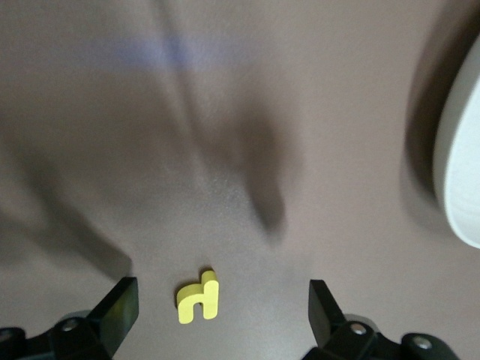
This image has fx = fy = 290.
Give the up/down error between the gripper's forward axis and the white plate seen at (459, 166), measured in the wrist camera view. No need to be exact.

Go 7 centimetres up.

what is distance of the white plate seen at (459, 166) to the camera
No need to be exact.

Depth: 17 centimetres.

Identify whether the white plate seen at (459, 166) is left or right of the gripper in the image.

The white plate seen at (459, 166)? right.

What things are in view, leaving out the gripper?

A small yellow letter-like piece and part of a white rounded object, on a plain surface

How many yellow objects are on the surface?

One

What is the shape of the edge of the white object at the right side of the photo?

Curved

